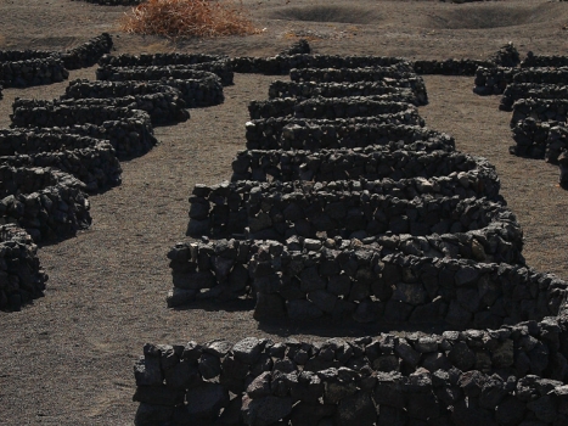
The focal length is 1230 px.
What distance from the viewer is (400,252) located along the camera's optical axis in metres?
13.8

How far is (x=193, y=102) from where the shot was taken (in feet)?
104

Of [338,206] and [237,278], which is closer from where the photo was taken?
[237,278]

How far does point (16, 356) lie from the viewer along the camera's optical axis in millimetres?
12291

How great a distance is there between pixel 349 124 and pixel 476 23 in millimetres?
28584

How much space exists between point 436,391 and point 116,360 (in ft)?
12.2

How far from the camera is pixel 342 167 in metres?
19.5

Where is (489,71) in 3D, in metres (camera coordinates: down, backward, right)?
(-3.91, -33.91, 5.66)

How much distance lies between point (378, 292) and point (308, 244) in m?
1.02

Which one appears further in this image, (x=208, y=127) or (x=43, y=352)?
(x=208, y=127)

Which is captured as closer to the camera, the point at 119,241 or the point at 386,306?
the point at 386,306

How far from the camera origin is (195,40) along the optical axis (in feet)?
139

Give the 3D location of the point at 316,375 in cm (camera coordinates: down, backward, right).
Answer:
(128, -971, 26)

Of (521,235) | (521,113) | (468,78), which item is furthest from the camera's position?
(468,78)

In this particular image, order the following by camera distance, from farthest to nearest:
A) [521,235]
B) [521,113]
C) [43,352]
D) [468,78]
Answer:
[468,78]
[521,113]
[521,235]
[43,352]

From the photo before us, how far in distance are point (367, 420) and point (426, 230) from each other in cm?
705

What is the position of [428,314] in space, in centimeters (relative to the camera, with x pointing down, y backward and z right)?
(108, -1309, 154)

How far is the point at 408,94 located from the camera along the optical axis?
1074 inches

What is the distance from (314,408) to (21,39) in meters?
35.7

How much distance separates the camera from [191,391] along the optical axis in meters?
10.3

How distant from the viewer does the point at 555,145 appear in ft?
76.1

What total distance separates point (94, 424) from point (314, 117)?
15.9 metres

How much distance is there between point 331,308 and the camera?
13.2 meters
